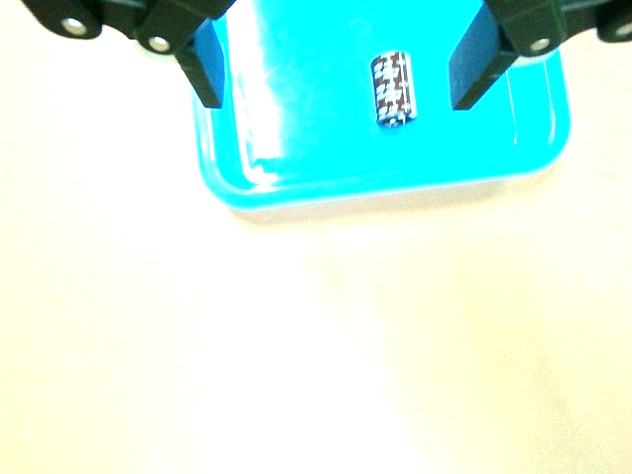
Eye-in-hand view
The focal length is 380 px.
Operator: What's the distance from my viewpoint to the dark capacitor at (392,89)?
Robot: About 271 millimeters
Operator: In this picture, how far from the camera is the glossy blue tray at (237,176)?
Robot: About 292 millimeters
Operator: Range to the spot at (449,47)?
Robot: About 298 millimeters
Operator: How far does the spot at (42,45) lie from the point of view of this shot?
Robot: About 318 millimeters
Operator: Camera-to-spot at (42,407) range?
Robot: About 300 millimeters
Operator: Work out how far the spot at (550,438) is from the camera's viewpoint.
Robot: About 281 millimeters
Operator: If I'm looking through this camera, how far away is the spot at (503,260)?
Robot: About 290 millimeters
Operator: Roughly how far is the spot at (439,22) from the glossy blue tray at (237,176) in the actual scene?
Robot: About 200 millimeters
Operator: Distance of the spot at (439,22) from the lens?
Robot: About 300 millimeters
